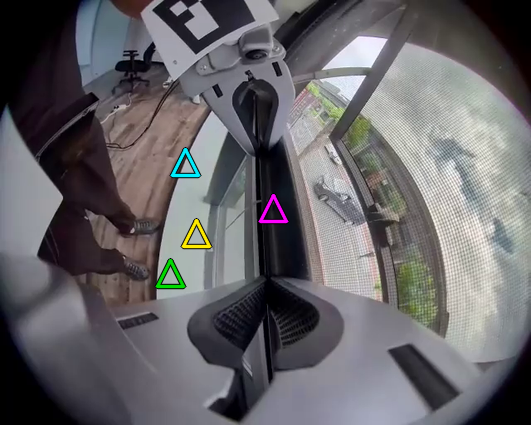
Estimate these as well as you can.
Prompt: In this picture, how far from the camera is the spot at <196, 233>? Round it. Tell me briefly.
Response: Depth: 83 cm.

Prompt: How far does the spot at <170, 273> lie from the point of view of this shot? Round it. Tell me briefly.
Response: Estimated at 66 cm.

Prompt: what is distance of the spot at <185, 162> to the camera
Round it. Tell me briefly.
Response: Depth: 95 cm.

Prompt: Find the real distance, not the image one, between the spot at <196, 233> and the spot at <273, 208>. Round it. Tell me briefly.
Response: Somewhere around 88 cm.

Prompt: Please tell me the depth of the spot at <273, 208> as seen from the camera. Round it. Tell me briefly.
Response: Close to 13 cm.

